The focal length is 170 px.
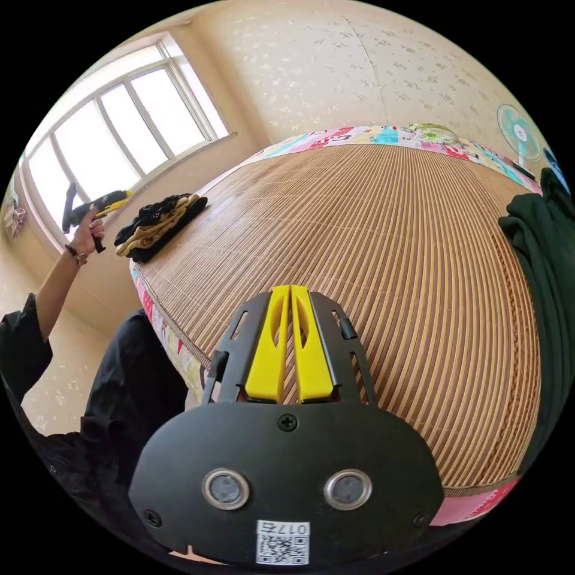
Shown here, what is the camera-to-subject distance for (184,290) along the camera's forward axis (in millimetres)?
276

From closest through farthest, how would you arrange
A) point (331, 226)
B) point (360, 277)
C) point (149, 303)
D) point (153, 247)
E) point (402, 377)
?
point (402, 377) → point (360, 277) → point (331, 226) → point (149, 303) → point (153, 247)

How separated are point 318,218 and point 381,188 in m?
0.164

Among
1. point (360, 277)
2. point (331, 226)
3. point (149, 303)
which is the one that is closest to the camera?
point (360, 277)

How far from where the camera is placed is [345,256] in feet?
0.654

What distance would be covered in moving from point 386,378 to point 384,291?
0.280 ft

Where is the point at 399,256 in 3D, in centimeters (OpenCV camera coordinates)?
(13.2, -4.5, 17.2)

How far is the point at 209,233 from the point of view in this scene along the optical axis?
1.285 feet

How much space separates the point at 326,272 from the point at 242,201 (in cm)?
40.5

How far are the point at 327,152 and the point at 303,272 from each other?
66.0 centimetres

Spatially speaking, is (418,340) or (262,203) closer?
(418,340)

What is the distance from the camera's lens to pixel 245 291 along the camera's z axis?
0.723 ft

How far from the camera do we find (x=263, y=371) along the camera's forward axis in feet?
0.216

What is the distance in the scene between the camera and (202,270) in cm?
29.2

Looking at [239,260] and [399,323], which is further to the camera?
[239,260]

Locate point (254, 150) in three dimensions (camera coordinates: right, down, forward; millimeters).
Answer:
(-384, -1596, 1450)

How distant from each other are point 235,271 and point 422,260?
10.20 inches

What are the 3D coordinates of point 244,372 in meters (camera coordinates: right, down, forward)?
(-0.019, 0.033, 0.065)

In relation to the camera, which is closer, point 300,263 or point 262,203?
point 300,263

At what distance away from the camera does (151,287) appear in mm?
344

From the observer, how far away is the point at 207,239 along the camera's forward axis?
373mm

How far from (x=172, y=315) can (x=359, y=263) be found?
0.293 metres

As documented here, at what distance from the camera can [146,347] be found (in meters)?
0.289
